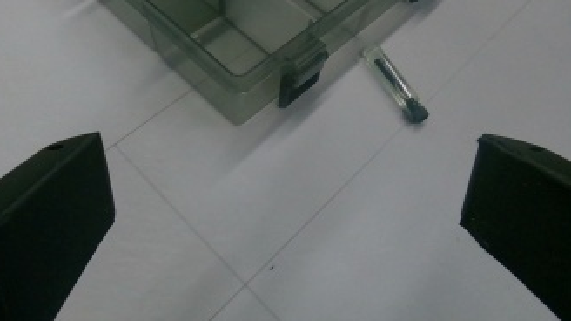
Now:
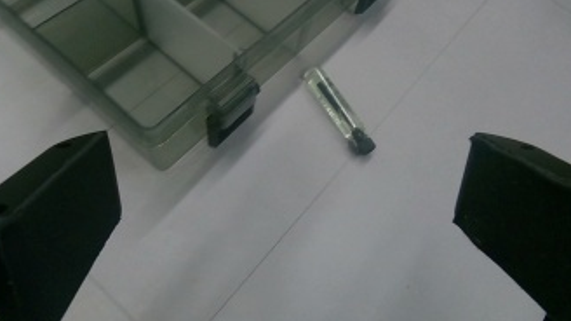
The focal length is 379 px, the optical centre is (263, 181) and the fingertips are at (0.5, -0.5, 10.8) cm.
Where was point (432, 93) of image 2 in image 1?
[482, 73]
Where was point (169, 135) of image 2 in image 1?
[252, 86]
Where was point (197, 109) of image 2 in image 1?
[275, 66]
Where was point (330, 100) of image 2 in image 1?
[386, 74]
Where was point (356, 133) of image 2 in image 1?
[410, 102]
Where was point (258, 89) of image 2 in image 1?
[326, 57]
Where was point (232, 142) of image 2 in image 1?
[299, 105]
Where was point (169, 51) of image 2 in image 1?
[244, 27]
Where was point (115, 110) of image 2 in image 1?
[211, 62]
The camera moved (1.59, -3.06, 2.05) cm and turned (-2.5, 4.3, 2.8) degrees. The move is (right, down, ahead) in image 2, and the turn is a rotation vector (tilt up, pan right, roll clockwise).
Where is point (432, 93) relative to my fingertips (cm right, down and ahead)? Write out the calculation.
In image 1: (482, 73)
Lens distortion: small
Corrected for the turn = (482, 73) rotated by (2.5, -4.3, -2.8) degrees = (443, 50)
Parallax in y = 50 - 93 = -43 px
Pixels from centre = 50 - 181 = -131 px
Depth = (focal length * move down - pixels from centre * move ahead) / parallax = (379 * (-3.06) - (-131) * 2.05) / (-43) = (-1159.74 - (-268.55)) / (-43) = -891.19 / (-43) = 20.7 cm
Right of the camera = (x - centre x) * depth / focal length = (432 - 263) * 20.7 / 379 = 9.2 cm
Down from the camera = (y - centre y) * depth / focal length = (93 - 181) * 20.7 / 379 = -4.8 cm
Offset = (right, down, depth) - fingertips = (9.2, -4.8, 20.7) - (0.5, -0.5, 10.8) = (8.7, -4.3, 9.9) cm
Would closing now pinch that exact spot? no
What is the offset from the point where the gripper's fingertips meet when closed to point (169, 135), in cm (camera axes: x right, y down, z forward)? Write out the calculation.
In image 1: (252, 86)
Lens distortion: small
Corrected for the turn = (252, 86) rotated by (2.5, -4.3, -2.8) degrees = (218, 69)
Parallax in y = 69 - 135 = -66 px
Pixels from centre = 69 - 181 = -112 px
Depth = (focal length * move down - pixels from centre * move ahead) / parallax = (379 * (-3.06) - (-112) * 2.05) / (-66) = (-1159.74 - (-229.6)) / (-66) = -930.14 / (-66) = 14.1 cm
Right of the camera = (x - centre x) * depth / focal length = (169 - 263) * 14.1 / 379 = -3.5 cm
Down from the camera = (y - centre y) * depth / focal length = (135 - 181) * 14.1 / 379 = -1.7 cm
Offset = (right, down, depth) - fingertips = (-3.5, -1.7, 14.1) - (0.5, -0.5, 10.8) = (-4.0, -1.2, 3.3) cm
Would closing now pinch that exact spot? no
